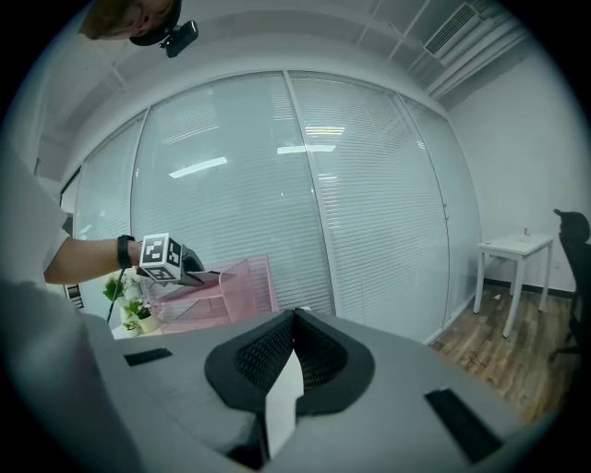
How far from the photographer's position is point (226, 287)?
29.9 cm

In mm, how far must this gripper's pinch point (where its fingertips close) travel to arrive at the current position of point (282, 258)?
535

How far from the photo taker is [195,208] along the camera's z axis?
588mm

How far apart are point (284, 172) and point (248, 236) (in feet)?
1.17

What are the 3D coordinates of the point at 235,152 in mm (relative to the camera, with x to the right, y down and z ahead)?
(-313, -427, 623)

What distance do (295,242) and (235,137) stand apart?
25.57 inches

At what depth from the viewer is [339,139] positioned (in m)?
0.71

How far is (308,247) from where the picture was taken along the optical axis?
65.4 cm

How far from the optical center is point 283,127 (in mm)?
662

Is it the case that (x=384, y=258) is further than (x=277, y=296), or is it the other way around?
(x=384, y=258)

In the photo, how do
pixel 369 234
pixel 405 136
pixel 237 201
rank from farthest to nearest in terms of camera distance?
pixel 405 136 → pixel 369 234 → pixel 237 201

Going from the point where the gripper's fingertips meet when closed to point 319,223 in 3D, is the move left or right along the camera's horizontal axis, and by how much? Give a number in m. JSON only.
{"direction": "right", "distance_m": 0.123}

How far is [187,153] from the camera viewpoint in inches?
23.14

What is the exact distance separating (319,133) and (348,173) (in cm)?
28.8

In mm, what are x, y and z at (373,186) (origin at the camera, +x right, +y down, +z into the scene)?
(448, -288, 721)

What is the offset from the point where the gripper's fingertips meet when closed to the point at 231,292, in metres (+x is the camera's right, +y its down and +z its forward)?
(-0.155, 0.089, 0.212)

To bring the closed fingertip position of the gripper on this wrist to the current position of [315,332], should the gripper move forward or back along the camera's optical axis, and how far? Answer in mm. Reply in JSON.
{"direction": "back", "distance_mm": 23}

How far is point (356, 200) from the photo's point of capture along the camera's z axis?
0.70 m

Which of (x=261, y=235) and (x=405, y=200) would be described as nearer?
(x=261, y=235)

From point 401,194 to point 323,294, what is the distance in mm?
779

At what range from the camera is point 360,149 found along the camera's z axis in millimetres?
725

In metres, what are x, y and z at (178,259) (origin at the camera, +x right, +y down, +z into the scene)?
(-0.253, 0.050, 0.247)

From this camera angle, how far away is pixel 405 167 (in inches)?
30.46

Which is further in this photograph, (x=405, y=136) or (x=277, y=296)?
(x=405, y=136)

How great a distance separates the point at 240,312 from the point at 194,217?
0.52m

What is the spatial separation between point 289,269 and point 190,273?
41.4 centimetres

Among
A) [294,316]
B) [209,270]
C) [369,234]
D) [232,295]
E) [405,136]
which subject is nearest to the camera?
[294,316]
